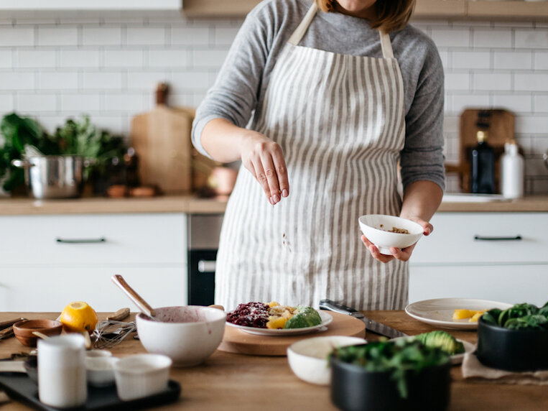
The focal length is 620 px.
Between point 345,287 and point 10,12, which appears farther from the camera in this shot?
point 10,12

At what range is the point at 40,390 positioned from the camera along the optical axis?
2.56ft

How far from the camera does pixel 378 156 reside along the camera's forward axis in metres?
1.68

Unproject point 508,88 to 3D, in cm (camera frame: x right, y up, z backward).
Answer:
(118, 59, -314)

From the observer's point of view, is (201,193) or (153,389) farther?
(201,193)

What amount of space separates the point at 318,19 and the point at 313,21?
0.05ft

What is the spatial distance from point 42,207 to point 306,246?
1332 millimetres

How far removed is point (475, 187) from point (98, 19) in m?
2.00

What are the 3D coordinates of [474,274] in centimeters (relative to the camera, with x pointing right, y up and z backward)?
(83, -29, -257)

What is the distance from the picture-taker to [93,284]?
2.52 metres

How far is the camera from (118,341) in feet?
3.61

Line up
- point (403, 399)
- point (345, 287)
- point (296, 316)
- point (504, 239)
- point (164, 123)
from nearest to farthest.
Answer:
1. point (403, 399)
2. point (296, 316)
3. point (345, 287)
4. point (504, 239)
5. point (164, 123)

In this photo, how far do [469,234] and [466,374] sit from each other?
5.82 ft

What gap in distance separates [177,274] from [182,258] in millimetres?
67

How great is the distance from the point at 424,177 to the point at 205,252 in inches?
42.9

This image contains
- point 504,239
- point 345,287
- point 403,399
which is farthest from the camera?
point 504,239

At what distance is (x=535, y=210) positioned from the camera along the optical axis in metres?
2.57

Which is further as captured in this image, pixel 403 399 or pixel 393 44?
pixel 393 44

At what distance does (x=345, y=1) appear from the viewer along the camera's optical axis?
1541 mm

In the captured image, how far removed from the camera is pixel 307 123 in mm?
1618

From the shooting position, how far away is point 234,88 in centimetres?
156

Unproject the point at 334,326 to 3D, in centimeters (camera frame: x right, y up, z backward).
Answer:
(11, -22, -114)

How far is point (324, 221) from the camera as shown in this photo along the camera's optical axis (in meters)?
1.62
